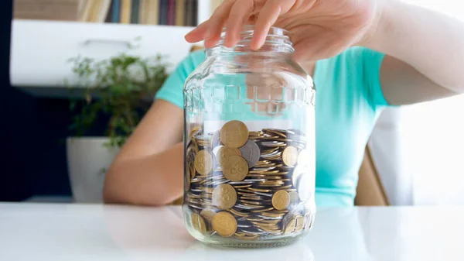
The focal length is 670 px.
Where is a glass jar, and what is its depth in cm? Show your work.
Pixel: (249, 145)
Endpoints: (247, 245), (252, 25)
Size in pixels = sqrt((252 - 247)^2 + (245 - 25)^2) = 220 px
Real size ≈ 18.5 cm
Depth = focal length * real size / size in pixels = 670 * 18.5 / 220 = 56.3 cm
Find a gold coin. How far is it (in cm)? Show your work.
Pixel: (234, 134)
Endpoints: (220, 139), (247, 128)
Size in pixels = sqrt((247 - 220)^2 + (139 - 128)^2) = 29 px
Real size ≈ 2.4 cm
Depth = focal length * real size / size in pixels = 670 * 2.4 / 29 = 55.4 cm
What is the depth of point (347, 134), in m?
0.942
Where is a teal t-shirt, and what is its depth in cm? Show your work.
Pixel: (334, 117)
Endpoints: (179, 66), (371, 131)
Size in pixels = sqrt((371 - 179)^2 + (131 - 66)^2) = 203 px
Real size ≈ 29.6 cm
Depth = focal length * real size / size in pixels = 670 * 29.6 / 203 = 97.7 cm
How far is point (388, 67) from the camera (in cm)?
94.3
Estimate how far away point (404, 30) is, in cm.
76.2
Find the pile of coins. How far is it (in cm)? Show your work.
Pixel: (248, 182)
Endpoints: (186, 174), (313, 191)
Size in pixels = sqrt((313 - 186)^2 + (191 - 174)^2) = 128 px
Real size ≈ 10.5 cm
Depth = focal length * real size / size in pixels = 670 * 10.5 / 128 = 55.0 cm
